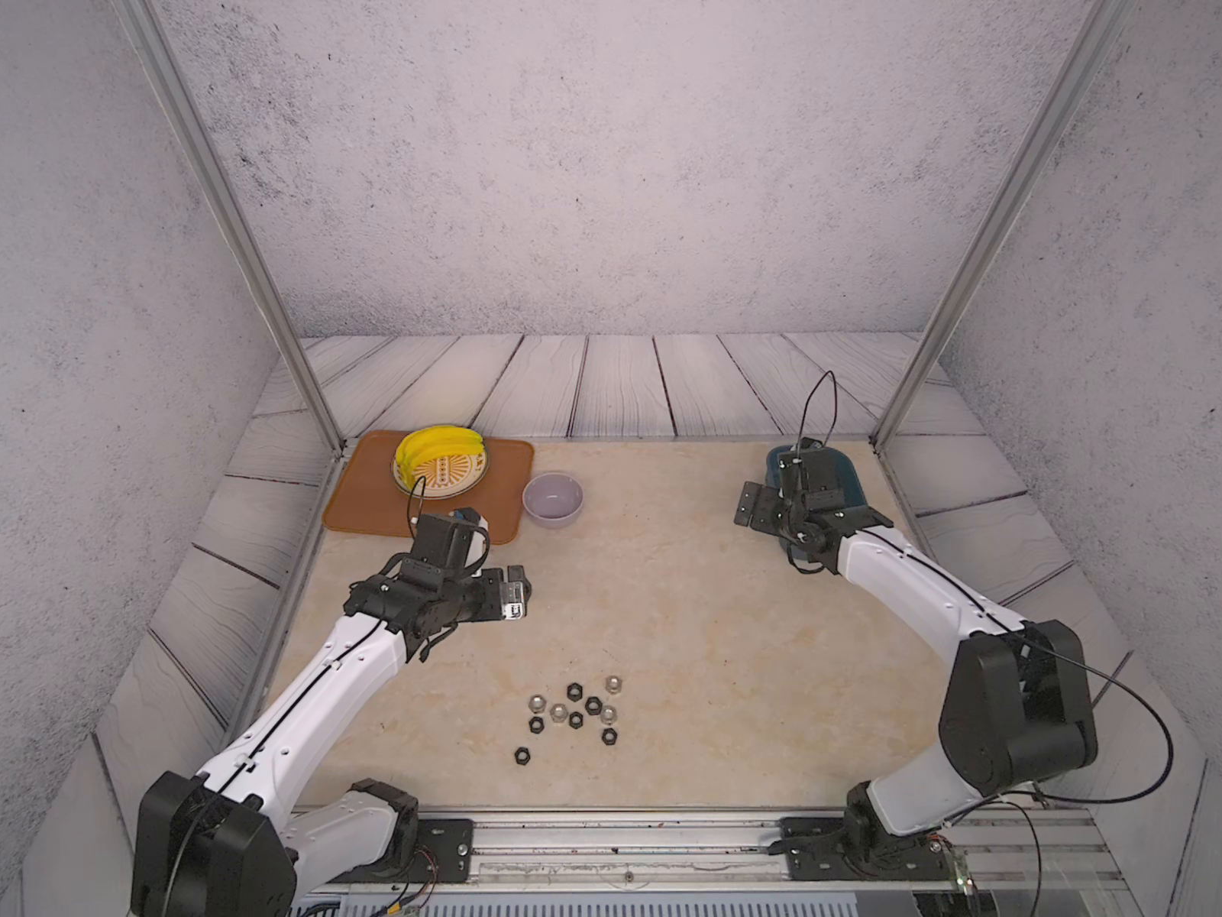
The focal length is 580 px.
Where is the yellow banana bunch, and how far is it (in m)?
(415, 446), 1.151 m
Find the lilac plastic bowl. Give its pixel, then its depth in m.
(551, 500), 1.090 m
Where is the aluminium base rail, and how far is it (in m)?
(724, 846), 0.757 m
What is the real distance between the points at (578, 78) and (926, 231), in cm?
59.8
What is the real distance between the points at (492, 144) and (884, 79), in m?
0.543
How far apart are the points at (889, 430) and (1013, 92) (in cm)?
60.9
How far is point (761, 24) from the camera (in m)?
0.731
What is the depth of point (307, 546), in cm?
111.4
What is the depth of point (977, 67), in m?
0.767
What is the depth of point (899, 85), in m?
0.780
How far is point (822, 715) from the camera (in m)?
0.862
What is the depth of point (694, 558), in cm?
104.7
